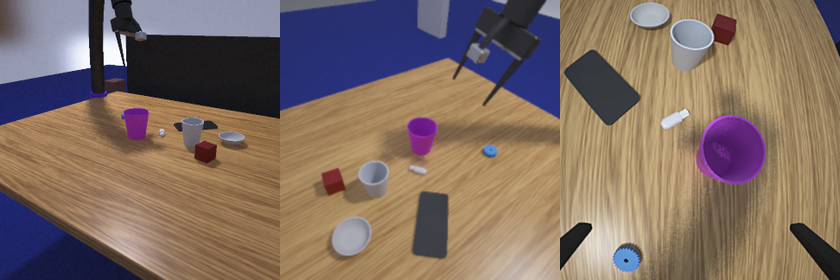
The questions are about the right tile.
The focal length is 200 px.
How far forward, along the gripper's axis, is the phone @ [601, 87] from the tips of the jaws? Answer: ~23.6 centimetres.
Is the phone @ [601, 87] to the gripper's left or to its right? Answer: Left.
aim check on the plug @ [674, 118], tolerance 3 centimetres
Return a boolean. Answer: False
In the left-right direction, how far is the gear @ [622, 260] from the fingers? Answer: 10.3 centimetres left.
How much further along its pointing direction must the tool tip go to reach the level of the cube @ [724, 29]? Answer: ~28.6 centimetres.
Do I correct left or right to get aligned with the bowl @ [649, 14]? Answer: Left.
